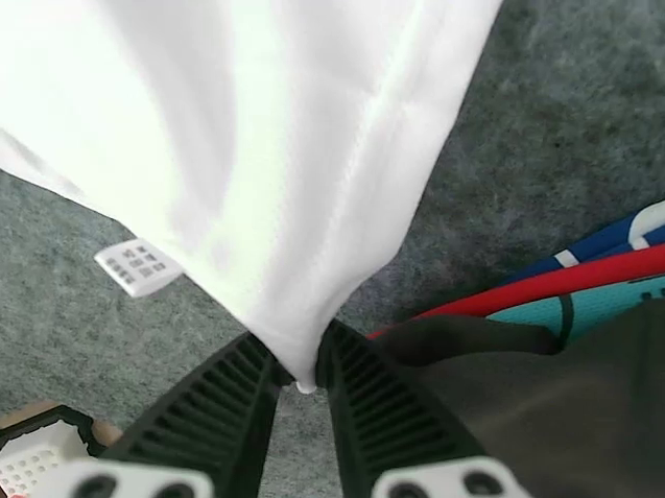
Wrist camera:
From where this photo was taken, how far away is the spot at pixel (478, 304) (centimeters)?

~16.6 cm.

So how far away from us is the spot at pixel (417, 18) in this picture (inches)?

~4.7 in.

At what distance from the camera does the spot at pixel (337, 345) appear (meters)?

~0.117 m.

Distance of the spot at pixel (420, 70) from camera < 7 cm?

No.

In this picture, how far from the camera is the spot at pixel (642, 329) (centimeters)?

~12.5 cm.

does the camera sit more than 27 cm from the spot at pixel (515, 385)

No.

